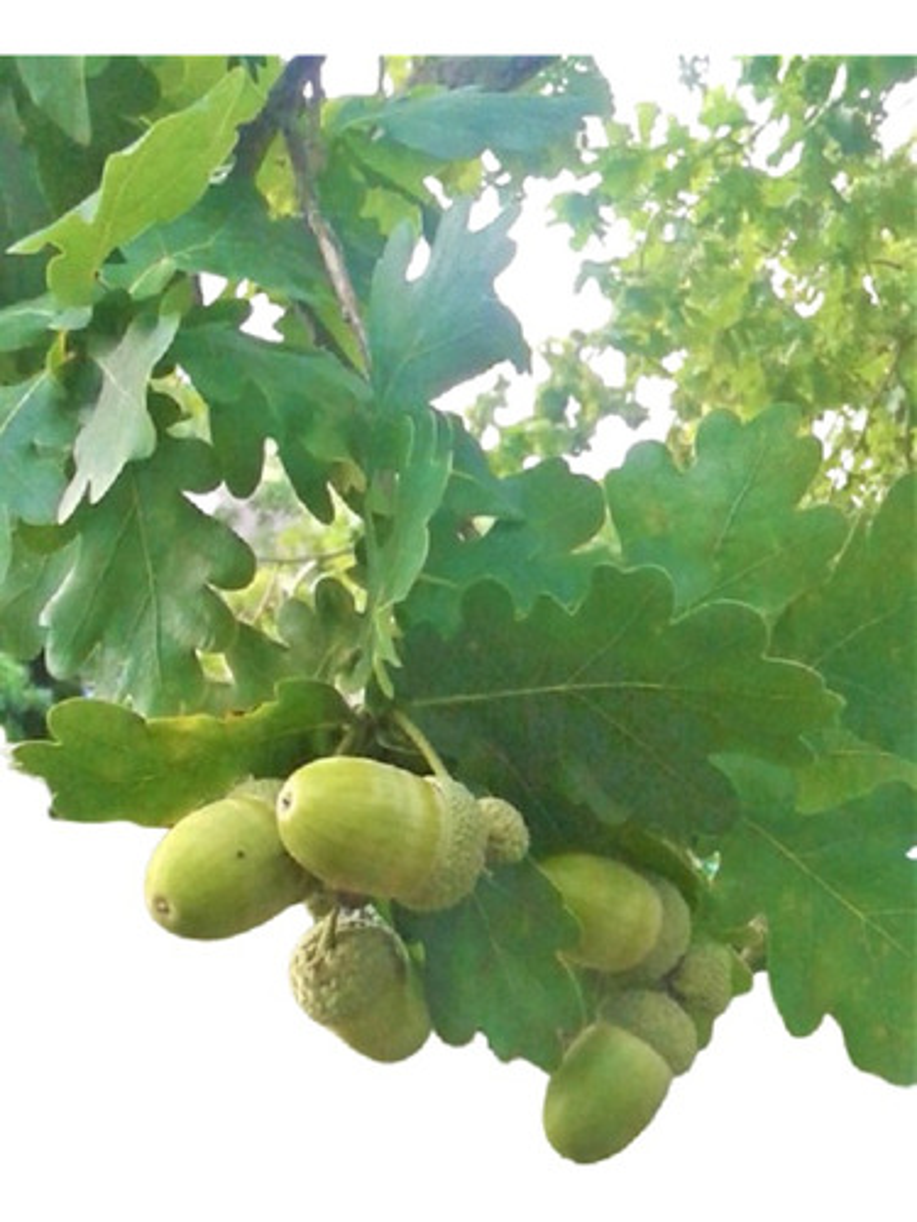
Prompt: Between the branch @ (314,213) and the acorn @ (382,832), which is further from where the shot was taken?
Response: the branch

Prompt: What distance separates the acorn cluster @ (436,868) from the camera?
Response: ~37.6 centimeters

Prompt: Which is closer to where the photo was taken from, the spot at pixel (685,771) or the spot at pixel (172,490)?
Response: the spot at pixel (685,771)

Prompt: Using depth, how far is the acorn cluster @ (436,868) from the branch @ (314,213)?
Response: ~16.4 centimeters

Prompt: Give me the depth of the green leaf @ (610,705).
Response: ~39.5 centimeters

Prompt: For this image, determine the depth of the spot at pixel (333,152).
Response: ~54.7 centimeters

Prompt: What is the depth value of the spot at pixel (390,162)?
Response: ~55.6 centimeters

